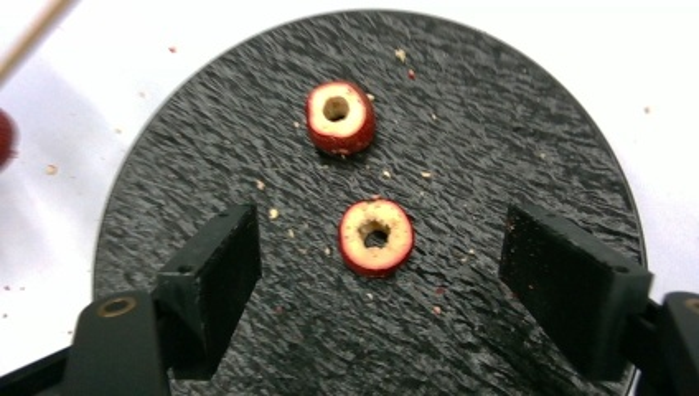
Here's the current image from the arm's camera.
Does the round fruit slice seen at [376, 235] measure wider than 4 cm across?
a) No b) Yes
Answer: a
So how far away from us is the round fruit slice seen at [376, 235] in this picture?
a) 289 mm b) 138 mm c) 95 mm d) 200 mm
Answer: b
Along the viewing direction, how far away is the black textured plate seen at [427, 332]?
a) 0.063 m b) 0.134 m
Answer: b
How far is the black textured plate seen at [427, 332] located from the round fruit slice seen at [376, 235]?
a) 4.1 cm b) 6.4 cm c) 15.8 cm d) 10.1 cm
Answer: a
